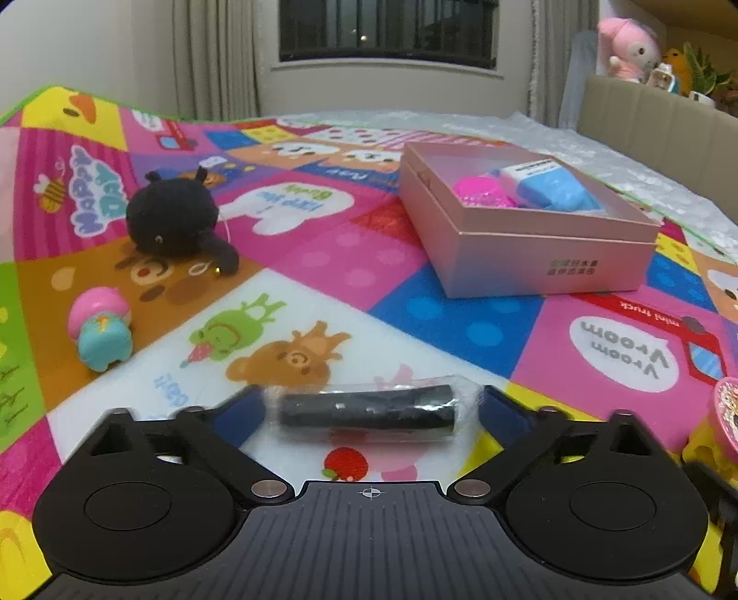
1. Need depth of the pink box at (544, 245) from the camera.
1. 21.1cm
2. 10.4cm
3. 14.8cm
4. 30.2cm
1
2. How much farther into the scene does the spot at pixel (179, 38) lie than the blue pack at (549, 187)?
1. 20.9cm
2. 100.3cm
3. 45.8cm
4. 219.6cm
2
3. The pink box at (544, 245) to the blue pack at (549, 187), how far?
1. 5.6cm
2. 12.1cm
2
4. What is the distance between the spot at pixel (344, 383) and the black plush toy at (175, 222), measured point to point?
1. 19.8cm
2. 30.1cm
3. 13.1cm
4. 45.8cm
1
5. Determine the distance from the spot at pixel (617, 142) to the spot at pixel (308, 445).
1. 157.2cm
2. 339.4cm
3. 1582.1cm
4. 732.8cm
1
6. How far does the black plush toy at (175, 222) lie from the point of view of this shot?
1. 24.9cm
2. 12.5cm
1
